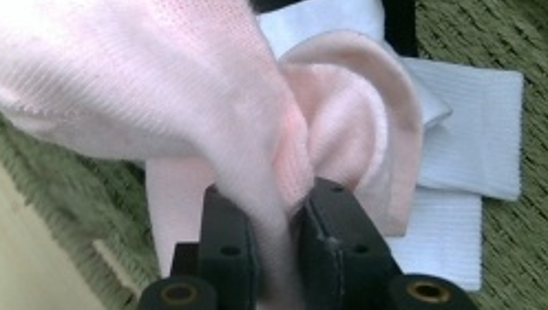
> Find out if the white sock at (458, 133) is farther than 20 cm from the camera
yes
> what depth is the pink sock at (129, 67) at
8.2 cm from the camera.
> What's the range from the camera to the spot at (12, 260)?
Looks like 27.0 cm.
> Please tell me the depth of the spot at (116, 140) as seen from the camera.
9.1 cm from the camera.
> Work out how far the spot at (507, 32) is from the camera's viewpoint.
The depth is 28.1 cm.
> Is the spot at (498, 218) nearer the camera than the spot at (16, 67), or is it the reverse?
The spot at (16, 67) is in front.
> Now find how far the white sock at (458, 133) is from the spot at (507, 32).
They're about 6.9 cm apart.
